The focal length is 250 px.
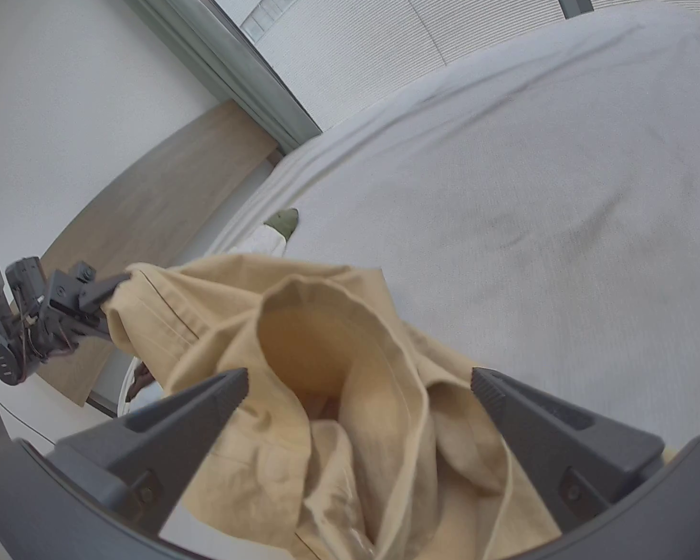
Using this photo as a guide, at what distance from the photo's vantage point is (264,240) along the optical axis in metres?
0.44

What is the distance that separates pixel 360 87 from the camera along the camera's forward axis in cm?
96.6

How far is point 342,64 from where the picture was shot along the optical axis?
0.90m

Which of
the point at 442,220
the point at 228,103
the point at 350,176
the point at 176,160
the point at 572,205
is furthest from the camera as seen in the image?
the point at 228,103

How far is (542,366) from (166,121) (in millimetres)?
1468

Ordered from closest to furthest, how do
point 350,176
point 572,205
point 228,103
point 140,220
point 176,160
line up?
point 572,205 < point 350,176 < point 140,220 < point 176,160 < point 228,103

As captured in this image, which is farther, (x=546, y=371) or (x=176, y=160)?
(x=176, y=160)

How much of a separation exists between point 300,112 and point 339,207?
103.0cm

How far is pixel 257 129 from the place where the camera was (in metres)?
1.17

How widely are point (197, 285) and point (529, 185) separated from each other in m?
0.33

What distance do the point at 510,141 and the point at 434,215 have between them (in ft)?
0.46

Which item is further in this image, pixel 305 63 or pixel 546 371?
pixel 305 63

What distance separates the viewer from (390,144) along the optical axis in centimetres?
43.8

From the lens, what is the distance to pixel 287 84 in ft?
3.41

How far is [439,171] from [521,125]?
127 millimetres

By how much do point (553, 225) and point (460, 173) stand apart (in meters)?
0.14

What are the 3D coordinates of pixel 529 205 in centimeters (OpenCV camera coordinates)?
(15.1, -5.8, 17.1)

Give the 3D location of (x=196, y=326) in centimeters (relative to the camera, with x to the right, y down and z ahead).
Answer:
(-14.0, 4.6, 20.7)

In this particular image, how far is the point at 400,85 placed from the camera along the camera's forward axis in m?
0.91

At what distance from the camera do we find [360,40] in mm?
789

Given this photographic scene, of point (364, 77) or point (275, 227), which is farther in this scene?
point (364, 77)

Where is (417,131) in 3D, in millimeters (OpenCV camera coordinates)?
(127, -276, 403)

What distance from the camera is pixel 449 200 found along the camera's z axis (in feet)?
0.79
